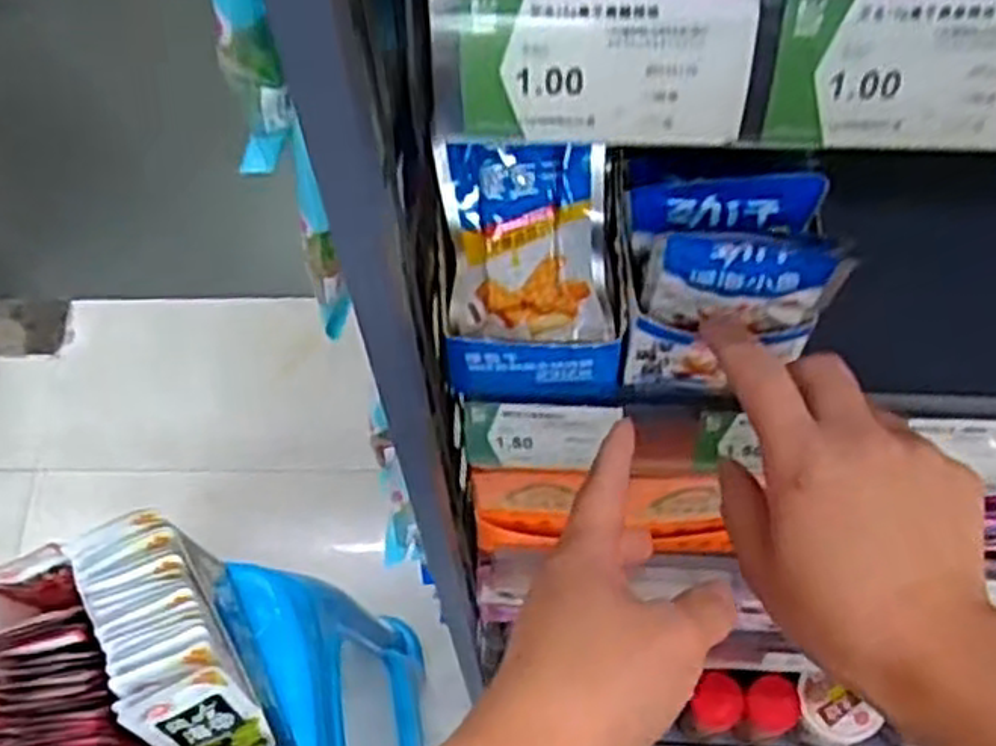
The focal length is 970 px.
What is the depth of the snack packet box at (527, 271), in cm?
41.6
